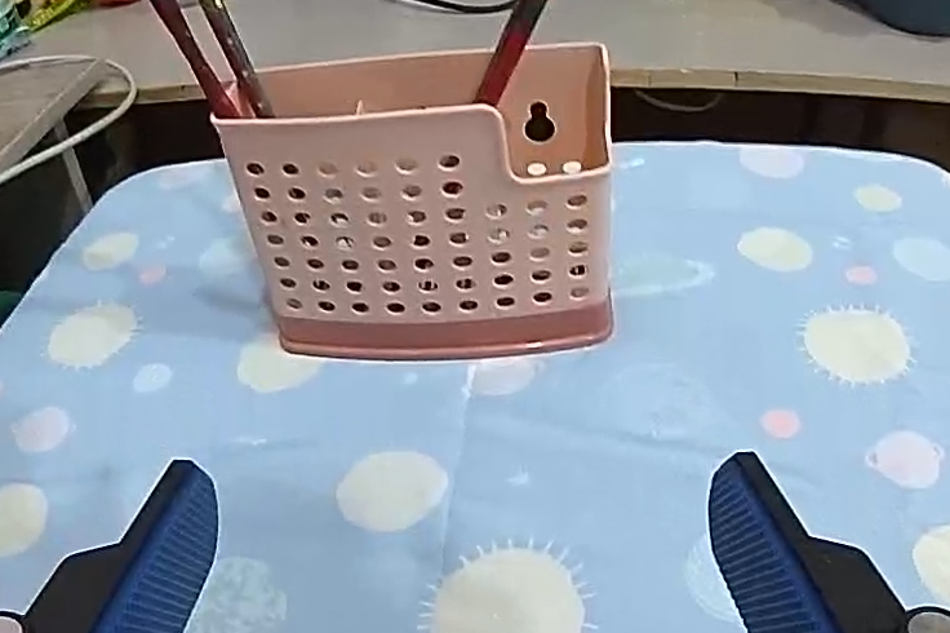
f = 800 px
The pink perforated plastic utensil caddy @ (418, 218) less wide than 7 centimeters?
nope

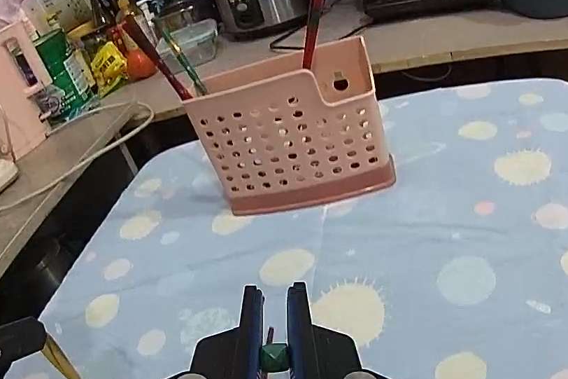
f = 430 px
The pink basket @ (291, 137) less wide than 10 centimeters?
nope

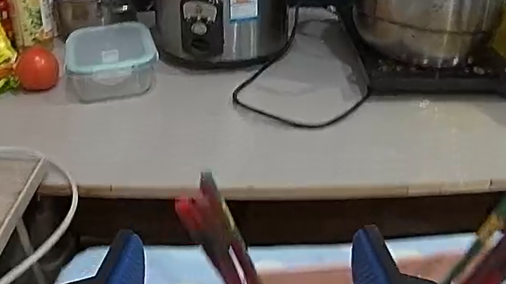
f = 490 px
The plastic bin @ (109, 62) less wide than 20 centimeters?
yep

